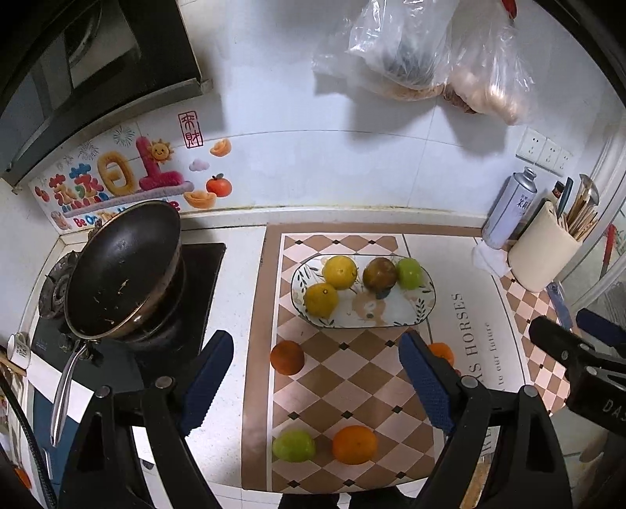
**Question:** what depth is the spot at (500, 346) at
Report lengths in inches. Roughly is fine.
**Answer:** 15 in.

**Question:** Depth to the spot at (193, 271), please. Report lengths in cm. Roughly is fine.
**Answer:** The depth is 49 cm.

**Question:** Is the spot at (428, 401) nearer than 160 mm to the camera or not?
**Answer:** yes

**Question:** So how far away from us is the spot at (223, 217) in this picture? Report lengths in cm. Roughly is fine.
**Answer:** Somewhere near 56 cm.

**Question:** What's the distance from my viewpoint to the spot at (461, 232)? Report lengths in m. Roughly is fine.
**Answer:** About 0.57 m from the camera.

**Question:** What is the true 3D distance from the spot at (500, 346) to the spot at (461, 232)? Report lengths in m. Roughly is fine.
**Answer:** roughly 0.33 m

